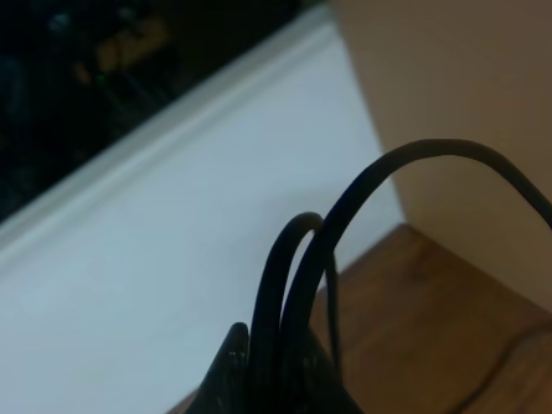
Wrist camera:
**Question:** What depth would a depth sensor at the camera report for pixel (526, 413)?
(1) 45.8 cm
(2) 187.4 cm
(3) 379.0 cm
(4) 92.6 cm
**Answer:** 1

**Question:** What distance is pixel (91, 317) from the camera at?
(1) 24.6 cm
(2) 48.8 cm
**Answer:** 2

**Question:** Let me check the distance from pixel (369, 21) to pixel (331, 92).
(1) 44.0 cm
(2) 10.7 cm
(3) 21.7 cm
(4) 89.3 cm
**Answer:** 2

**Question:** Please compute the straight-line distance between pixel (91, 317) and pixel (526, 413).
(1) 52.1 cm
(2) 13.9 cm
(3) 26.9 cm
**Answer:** 1

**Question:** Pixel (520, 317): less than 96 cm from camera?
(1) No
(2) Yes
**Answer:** 2

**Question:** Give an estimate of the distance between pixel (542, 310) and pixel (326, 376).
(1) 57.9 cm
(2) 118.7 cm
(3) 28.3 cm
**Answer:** 1

